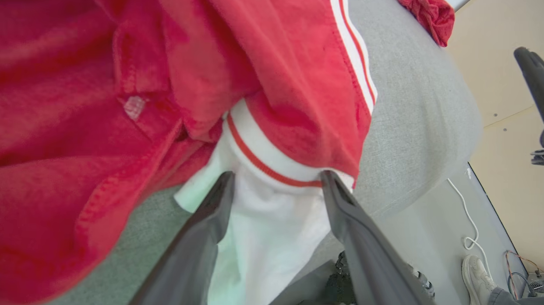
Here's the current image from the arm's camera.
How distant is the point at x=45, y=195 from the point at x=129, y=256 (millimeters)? 43
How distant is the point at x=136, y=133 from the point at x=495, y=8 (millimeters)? 1479
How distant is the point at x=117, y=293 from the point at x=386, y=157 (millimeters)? 228
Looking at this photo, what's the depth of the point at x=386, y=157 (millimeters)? 212
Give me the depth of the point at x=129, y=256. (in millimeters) 96
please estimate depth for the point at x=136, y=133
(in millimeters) 106
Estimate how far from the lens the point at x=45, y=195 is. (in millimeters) 84
